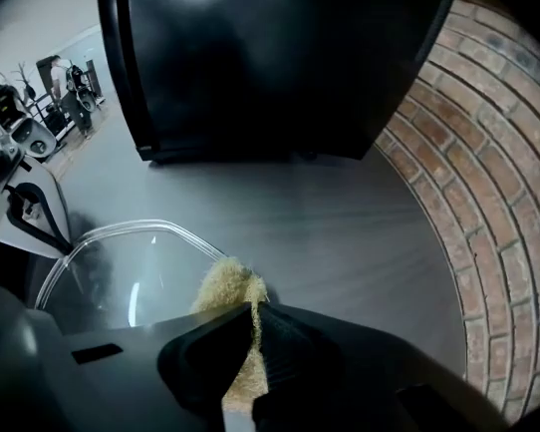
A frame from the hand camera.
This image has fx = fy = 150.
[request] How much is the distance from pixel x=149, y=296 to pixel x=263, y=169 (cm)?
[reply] 21.7 cm
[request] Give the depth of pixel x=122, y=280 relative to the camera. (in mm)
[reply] 101 mm
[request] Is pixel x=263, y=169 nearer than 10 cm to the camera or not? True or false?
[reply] false
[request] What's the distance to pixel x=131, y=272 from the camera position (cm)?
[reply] 10.8 cm
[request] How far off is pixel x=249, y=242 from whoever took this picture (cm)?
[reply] 15.7 cm
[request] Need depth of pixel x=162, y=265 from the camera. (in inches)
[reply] 4.8 in
